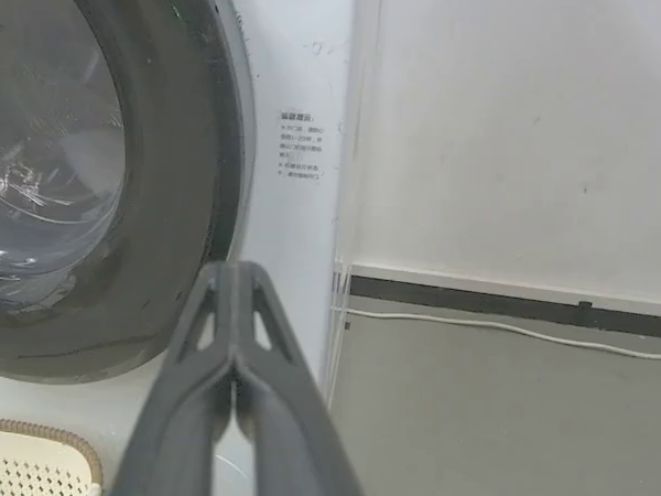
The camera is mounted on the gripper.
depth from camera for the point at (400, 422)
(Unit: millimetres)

804

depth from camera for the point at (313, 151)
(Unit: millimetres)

375

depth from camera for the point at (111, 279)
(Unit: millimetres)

402

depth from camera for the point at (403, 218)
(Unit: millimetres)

978

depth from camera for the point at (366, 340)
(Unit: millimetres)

962

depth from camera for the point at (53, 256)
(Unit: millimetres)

475

